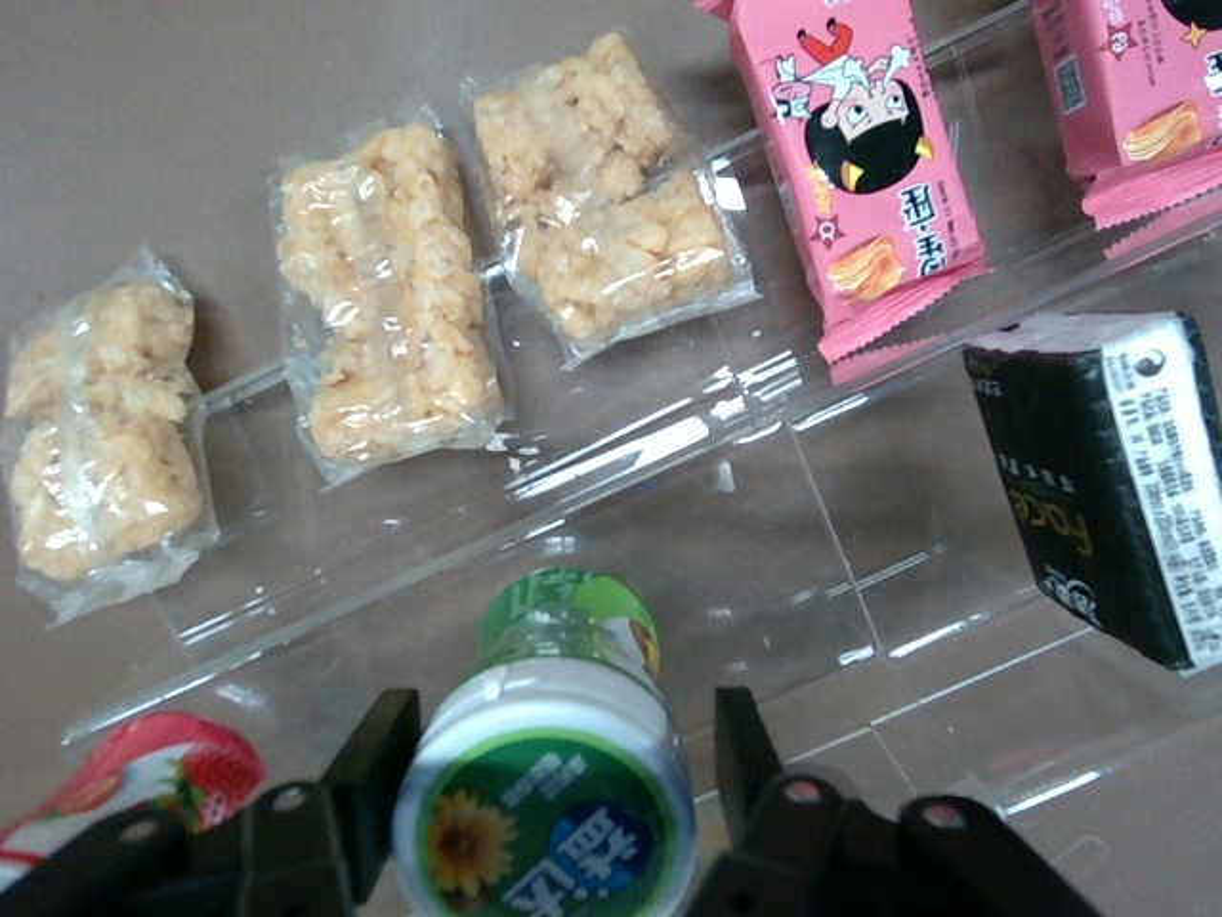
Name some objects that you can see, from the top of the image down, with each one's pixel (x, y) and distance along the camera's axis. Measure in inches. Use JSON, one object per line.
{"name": "pink snack package", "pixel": [1137, 85], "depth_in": 8.2}
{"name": "pink snack package", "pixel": [858, 148], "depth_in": 8.3}
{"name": "wrapped rice snack", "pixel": [604, 213], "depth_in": 9.1}
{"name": "wrapped rice snack", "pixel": [388, 350], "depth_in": 9.3}
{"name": "black tissue pack", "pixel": [1102, 430], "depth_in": 5.8}
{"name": "wrapped rice snack", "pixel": [105, 465], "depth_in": 9.2}
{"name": "clear plastic tray", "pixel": [841, 545], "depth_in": 11.6}

